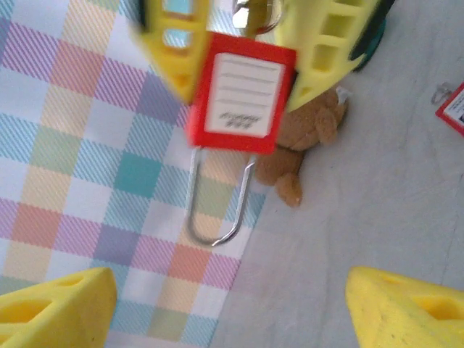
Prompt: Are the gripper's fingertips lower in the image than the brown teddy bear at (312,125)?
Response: Yes.

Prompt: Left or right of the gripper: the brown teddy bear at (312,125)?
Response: Right for the brown teddy bear at (312,125).

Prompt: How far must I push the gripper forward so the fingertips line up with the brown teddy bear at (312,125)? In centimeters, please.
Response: Close to 35.3 centimeters.

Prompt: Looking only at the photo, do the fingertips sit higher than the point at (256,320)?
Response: Yes.

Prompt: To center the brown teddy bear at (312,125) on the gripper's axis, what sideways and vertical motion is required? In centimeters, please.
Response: You'd move 12.8 centimeters to the right and 4.9 centimeters down.

